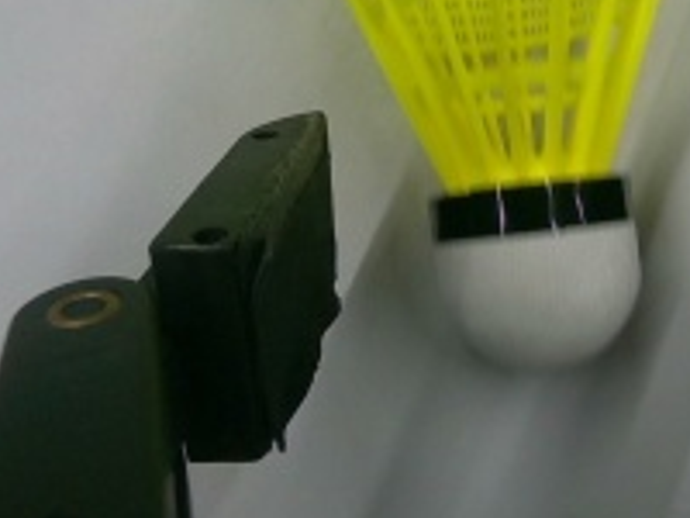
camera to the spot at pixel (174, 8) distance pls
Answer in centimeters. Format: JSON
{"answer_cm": 13.2}
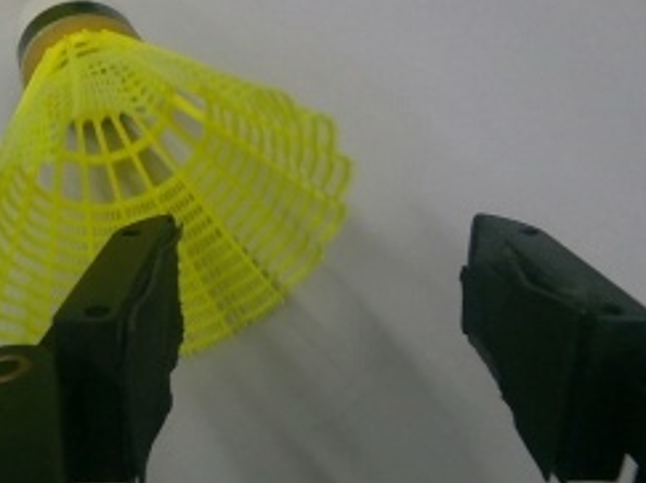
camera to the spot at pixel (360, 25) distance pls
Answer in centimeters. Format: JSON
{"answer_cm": 15.7}
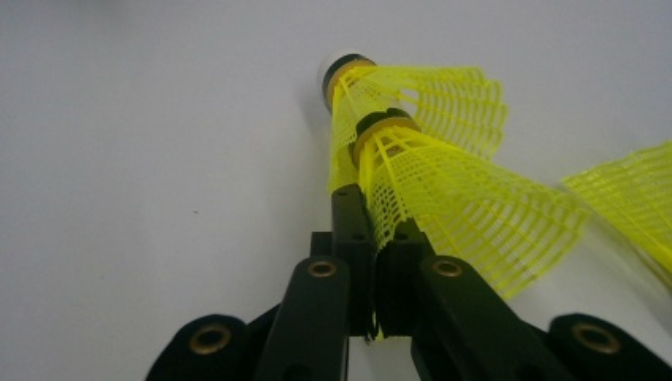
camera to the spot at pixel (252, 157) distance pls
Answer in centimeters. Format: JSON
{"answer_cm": 14.7}
